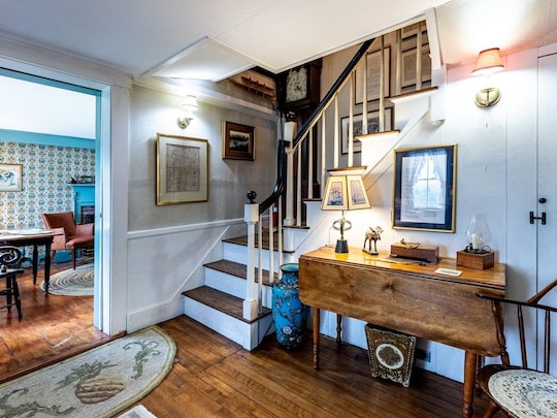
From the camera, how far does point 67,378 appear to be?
1.87 m

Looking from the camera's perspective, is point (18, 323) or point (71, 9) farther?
point (18, 323)

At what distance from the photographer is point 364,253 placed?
2.06 meters

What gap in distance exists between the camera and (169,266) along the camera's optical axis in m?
2.78

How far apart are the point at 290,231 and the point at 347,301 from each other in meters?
0.93

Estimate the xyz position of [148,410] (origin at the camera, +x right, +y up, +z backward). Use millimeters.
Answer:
(-734, -1130, -1615)

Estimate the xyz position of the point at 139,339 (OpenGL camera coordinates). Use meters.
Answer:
(-1.15, -1.08, -2.39)

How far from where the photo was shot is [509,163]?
1747 millimetres

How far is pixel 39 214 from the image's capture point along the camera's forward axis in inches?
192

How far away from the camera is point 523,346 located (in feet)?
4.42

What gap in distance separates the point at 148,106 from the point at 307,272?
78.7 inches

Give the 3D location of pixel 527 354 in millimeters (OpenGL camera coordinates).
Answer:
(1462, -856, -1738)

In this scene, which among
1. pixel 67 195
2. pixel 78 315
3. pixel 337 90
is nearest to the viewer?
pixel 337 90

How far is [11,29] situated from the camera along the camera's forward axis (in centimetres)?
174

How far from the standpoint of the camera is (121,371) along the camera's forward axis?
196cm

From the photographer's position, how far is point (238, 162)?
3416mm

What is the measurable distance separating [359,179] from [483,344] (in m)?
1.14

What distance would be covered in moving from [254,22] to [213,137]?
156cm

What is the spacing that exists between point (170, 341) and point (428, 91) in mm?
2630

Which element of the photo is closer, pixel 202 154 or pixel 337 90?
pixel 337 90

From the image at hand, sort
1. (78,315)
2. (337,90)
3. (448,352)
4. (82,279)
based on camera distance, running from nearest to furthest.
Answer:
(448,352)
(337,90)
(78,315)
(82,279)

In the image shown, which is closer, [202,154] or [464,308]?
[464,308]

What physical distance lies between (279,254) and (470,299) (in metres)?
1.44
